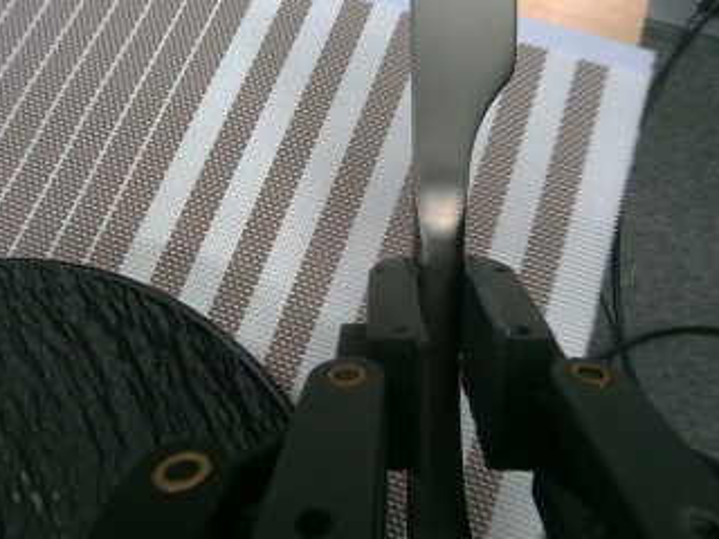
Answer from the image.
Prompt: Can you tell me which is farther away, the flat metal utensil near 454,113 or pixel 234,50?
Response: Pixel 234,50

Prompt: Calculate the distance from the flat metal utensil near 454,113 to pixel 66,221.
Response: 141 millimeters

Prompt: How far is pixel 131,252 from me, looking through this camera?
Response: 167 millimeters

Prompt: How far off is pixel 131,252 from pixel 585,120?
Response: 163 millimeters

